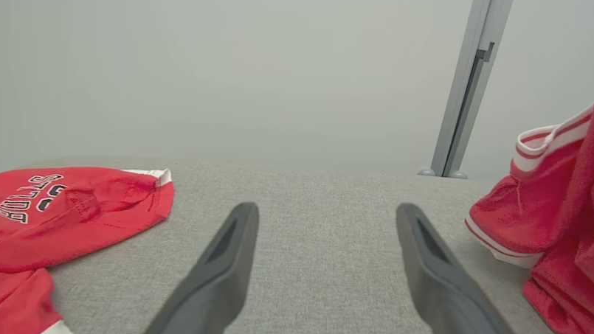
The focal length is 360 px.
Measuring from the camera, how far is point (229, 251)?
83 millimetres

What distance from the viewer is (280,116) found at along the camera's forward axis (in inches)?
28.81

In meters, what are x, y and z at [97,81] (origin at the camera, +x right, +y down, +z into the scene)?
(-0.381, -0.164, 0.741)

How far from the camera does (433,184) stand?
0.42 m

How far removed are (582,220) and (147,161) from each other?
1.476ft

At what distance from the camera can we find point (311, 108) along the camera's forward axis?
71.8 centimetres

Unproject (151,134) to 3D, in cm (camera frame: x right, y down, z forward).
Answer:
(-29.6, -6.5, 77.8)

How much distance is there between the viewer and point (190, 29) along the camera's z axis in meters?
0.68

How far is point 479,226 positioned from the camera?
0.26 meters

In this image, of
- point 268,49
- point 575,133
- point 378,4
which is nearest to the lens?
point 575,133

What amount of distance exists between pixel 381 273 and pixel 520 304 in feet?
0.34

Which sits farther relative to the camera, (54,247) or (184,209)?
(184,209)

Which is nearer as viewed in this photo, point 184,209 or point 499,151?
point 184,209

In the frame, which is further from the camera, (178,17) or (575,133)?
(178,17)

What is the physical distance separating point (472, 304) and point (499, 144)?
0.75m

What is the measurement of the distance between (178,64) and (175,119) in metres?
0.11

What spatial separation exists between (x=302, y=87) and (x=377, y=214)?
411 mm

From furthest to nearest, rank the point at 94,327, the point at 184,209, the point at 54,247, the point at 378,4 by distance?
the point at 378,4
the point at 184,209
the point at 54,247
the point at 94,327

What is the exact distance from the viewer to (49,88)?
75.8 cm

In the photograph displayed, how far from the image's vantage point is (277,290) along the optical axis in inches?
9.97

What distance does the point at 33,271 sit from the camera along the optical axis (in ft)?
0.84

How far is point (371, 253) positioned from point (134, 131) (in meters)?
0.64

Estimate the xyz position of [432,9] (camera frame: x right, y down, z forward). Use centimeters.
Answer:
(23.4, -27.5, 61.7)
